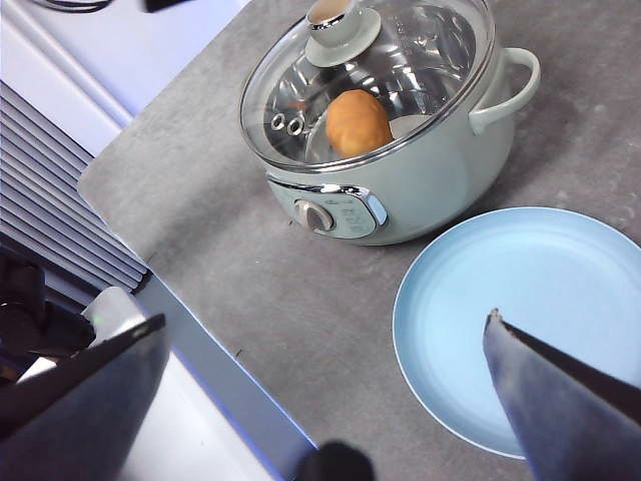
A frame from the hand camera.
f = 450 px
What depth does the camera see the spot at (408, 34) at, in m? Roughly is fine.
0.45m
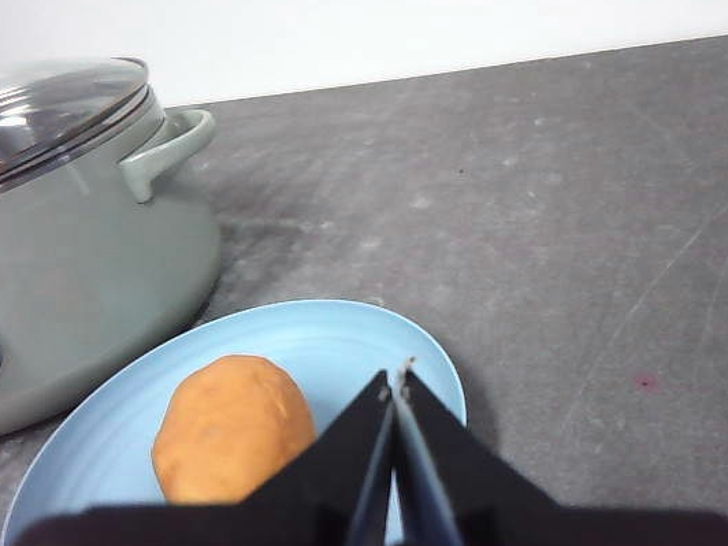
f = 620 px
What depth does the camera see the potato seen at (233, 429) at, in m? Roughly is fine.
0.23m
